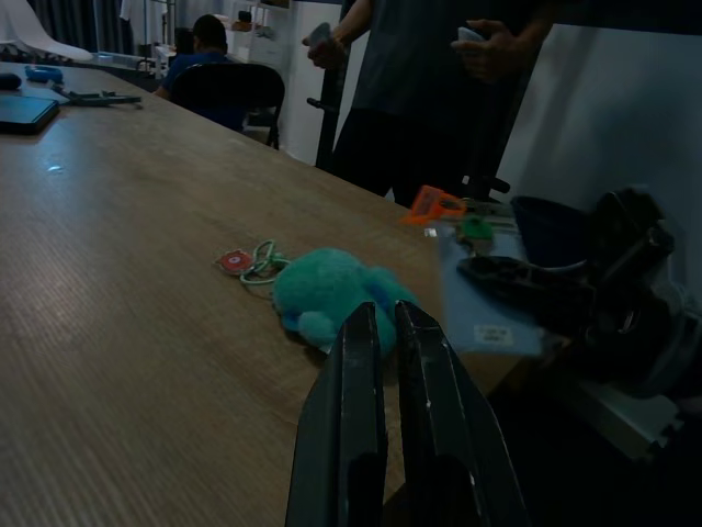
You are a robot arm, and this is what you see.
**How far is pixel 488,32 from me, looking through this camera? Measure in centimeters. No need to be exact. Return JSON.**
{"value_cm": 89}

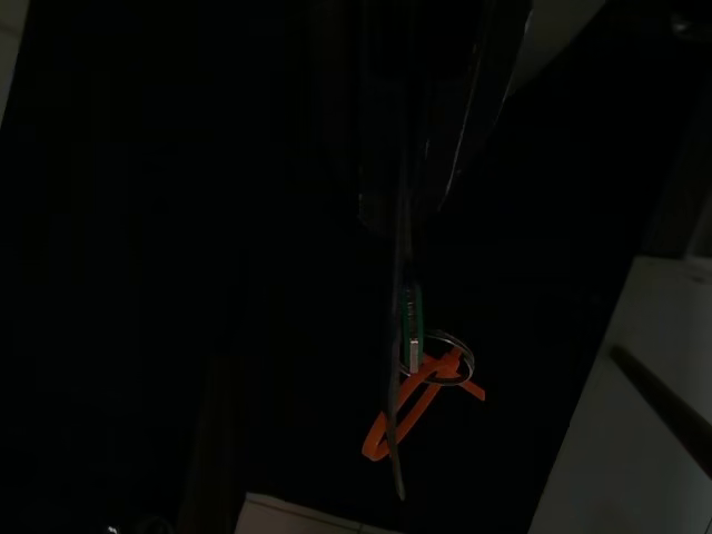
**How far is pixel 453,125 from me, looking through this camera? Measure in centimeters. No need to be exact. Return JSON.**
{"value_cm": 7}

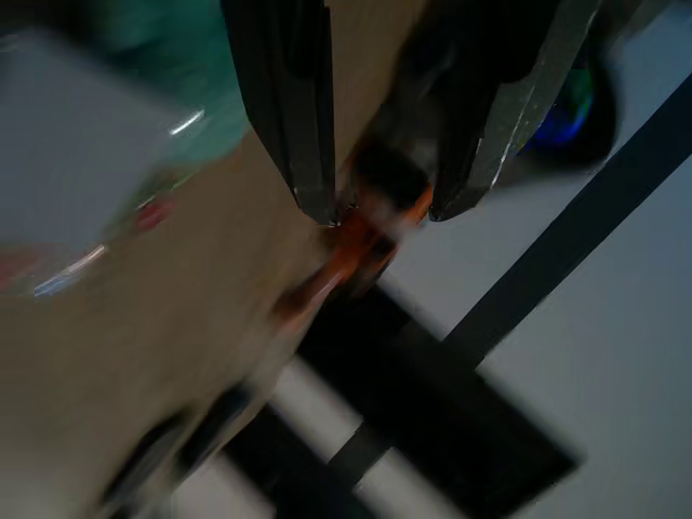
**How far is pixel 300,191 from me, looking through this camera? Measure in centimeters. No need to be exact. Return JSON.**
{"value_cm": 9}

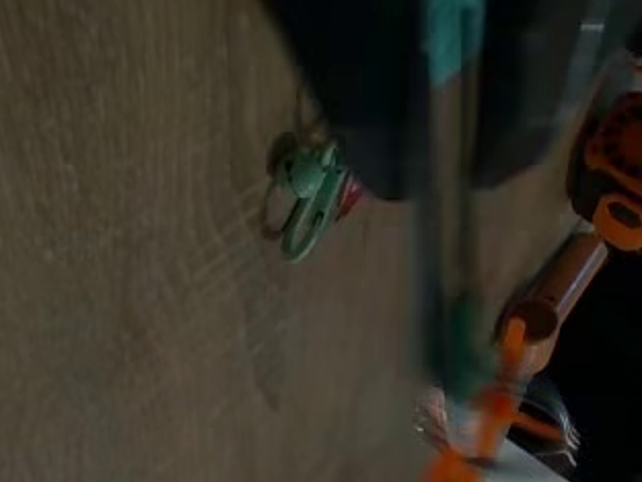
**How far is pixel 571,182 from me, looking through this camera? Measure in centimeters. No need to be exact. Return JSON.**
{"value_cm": 52}

